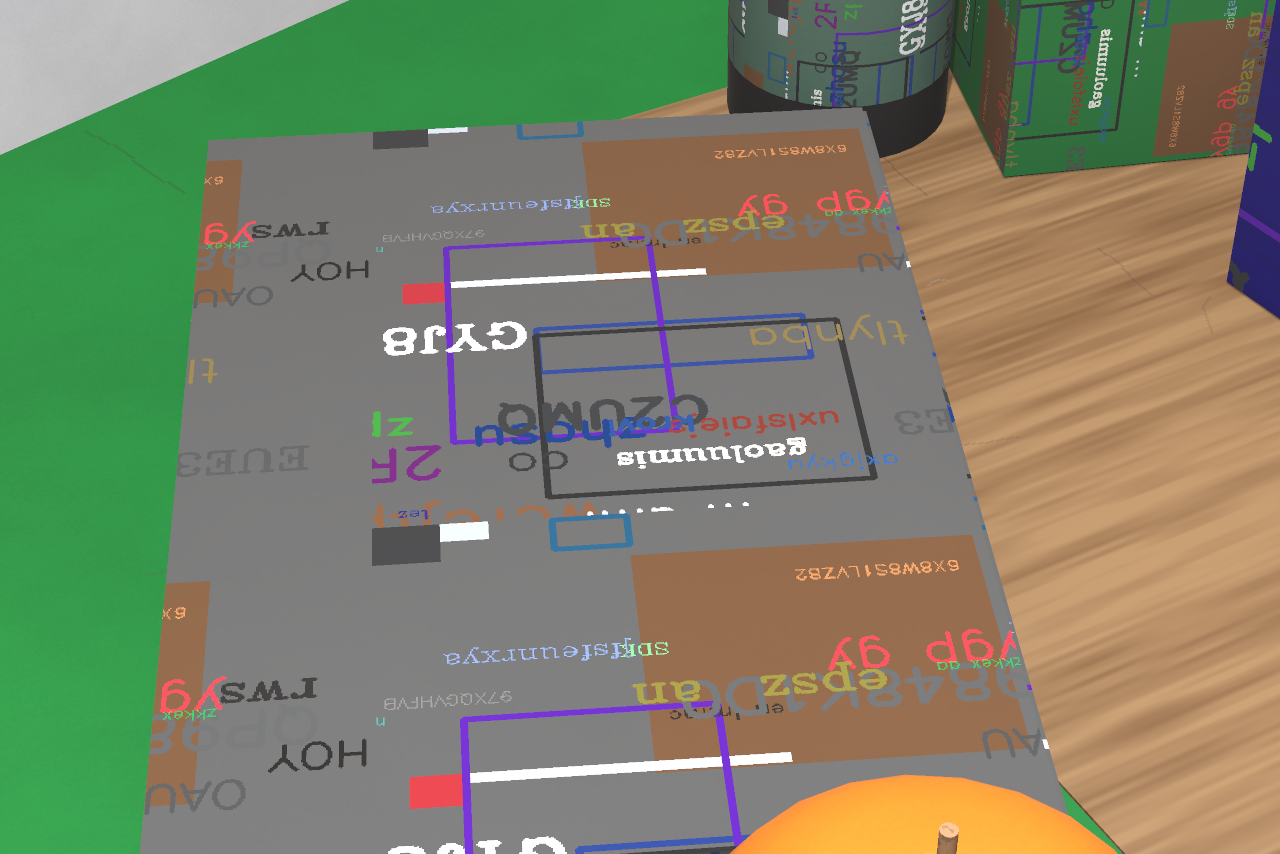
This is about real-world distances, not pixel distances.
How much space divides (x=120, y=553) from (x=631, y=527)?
0.336 feet

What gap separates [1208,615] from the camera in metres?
0.46

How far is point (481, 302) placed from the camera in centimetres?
49.8

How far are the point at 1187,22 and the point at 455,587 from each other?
227 mm

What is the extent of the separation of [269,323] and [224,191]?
0.163ft

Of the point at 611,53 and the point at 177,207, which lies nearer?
the point at 177,207

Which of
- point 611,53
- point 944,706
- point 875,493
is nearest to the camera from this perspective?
point 944,706

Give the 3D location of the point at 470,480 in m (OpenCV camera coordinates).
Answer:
(-0.031, 0.010, 0.456)

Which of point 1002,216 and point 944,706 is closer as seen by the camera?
point 944,706

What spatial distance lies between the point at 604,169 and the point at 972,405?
0.10 meters

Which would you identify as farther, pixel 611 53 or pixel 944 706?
pixel 611 53

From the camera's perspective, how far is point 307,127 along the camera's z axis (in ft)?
1.94

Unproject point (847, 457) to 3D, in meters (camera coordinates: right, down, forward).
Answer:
(0.039, 0.006, 0.460)

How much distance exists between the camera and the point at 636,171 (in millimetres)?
535

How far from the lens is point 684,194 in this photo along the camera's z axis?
1.732ft

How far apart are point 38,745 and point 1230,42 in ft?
0.99

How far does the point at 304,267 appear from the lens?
1.667 ft

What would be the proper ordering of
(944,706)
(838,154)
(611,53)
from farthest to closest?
1. (611,53)
2. (838,154)
3. (944,706)

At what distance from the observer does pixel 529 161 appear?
0.54 m

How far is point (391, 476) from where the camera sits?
45.7cm

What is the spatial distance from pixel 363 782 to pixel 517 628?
0.04 m

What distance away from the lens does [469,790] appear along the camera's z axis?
396 millimetres

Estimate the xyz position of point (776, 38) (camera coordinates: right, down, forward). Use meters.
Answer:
(0.031, -0.088, 0.562)
